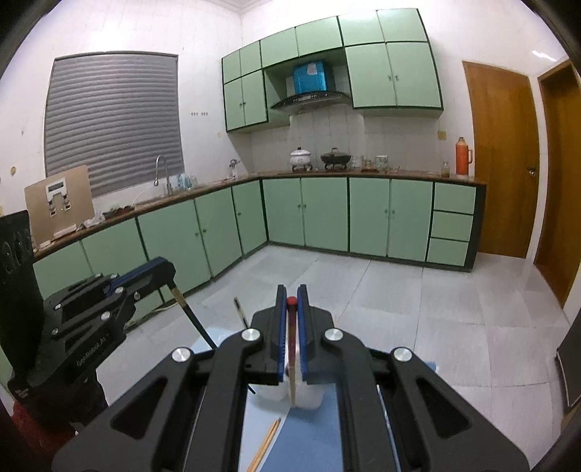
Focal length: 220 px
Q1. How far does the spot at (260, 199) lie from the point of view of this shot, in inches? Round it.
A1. 91in

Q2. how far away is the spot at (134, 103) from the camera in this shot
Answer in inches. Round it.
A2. 54in

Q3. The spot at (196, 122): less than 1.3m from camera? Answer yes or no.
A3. no

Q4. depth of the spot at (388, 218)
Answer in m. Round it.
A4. 1.73m

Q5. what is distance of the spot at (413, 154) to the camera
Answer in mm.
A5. 1862mm

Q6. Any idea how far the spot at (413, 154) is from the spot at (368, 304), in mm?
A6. 1518mm

